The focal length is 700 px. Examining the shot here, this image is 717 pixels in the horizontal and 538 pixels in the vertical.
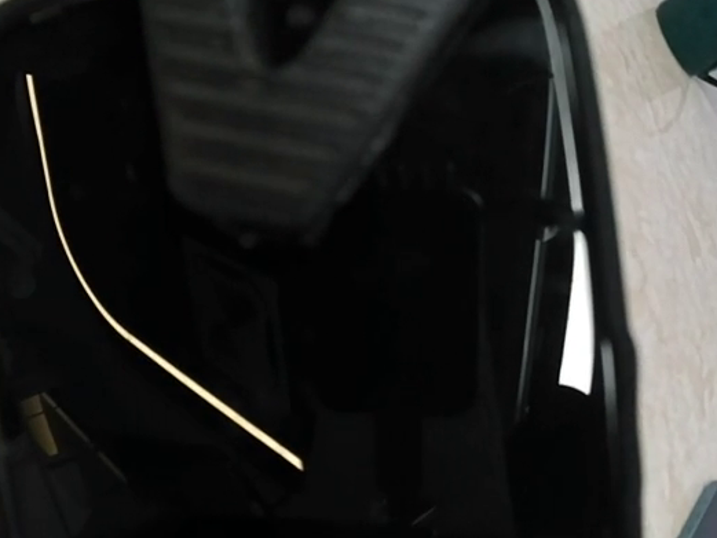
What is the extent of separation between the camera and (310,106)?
0.210ft

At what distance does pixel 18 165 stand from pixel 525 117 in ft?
0.177

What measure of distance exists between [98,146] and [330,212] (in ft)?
0.086

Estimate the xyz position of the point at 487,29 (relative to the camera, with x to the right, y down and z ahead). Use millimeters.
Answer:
(13, -24, 69)

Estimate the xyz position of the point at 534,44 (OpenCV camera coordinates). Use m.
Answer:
(0.018, -0.023, 0.069)

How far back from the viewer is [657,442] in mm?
376

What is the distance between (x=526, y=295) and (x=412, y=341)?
12 millimetres

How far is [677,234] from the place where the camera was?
1.587 ft

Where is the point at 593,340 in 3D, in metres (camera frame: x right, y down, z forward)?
(0.023, 0.007, 0.068)

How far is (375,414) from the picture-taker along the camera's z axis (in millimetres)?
71

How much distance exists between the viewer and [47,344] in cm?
7.1

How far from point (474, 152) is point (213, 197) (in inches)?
1.03

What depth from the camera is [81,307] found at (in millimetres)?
72

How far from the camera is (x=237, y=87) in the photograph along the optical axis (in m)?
0.063

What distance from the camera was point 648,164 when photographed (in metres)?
0.486

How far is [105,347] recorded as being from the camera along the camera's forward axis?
0.236 ft
